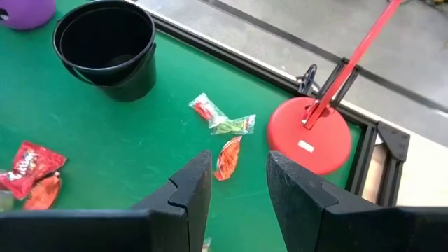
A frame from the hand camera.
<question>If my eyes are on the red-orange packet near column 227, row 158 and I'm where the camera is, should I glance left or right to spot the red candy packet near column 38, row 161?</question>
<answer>Left</answer>
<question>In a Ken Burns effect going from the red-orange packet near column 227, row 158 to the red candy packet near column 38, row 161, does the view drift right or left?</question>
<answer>Left</answer>
